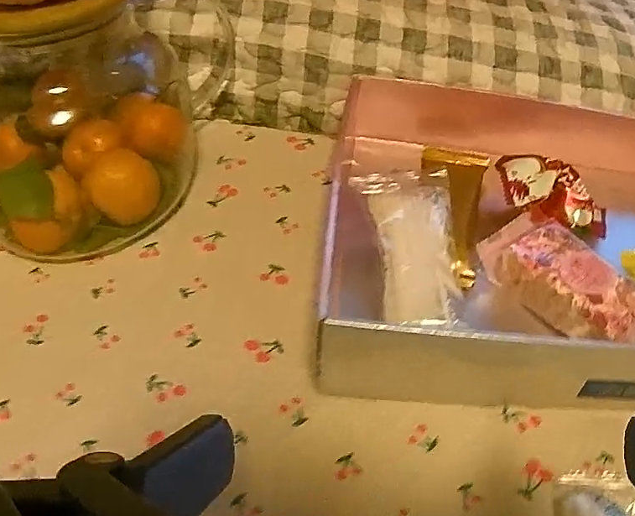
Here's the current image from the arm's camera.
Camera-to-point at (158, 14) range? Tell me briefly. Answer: 38.5 centimetres or so.
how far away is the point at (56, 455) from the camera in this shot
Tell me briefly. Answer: 23.3 centimetres, roughly.
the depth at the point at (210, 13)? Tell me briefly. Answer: Its depth is about 38.6 centimetres.
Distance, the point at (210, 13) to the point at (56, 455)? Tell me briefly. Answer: Straight line: 28.6 centimetres.
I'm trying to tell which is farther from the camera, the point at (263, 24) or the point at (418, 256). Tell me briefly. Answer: The point at (263, 24).
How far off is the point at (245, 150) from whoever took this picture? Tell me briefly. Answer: Approximately 38.2 centimetres.
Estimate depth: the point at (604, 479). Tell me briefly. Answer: I'd say 22.5 centimetres.
